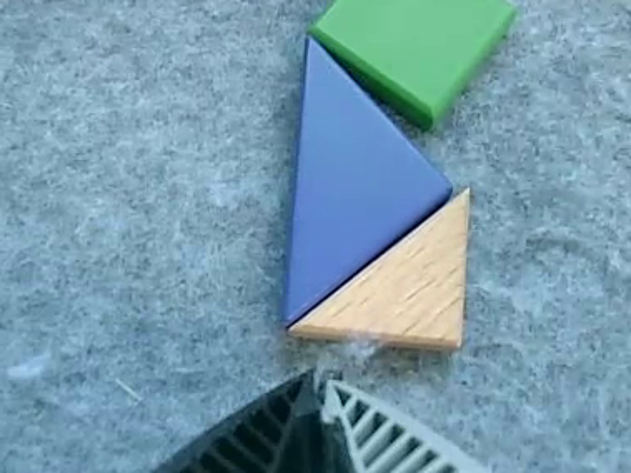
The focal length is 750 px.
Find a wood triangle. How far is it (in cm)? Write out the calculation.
Pixel: (398, 298)
Opposite edges: (378, 259), (448, 348)
Apparent size = √((448 - 378)² + (348 - 259)²) = 113 px
Actual size ≈ 2.3 cm
Depth = focal length · actual size / apparent size = 750 · 2.3 / 113 = 15.3 cm
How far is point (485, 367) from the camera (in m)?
0.155
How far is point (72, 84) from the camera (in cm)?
16.2
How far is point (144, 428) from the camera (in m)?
0.147
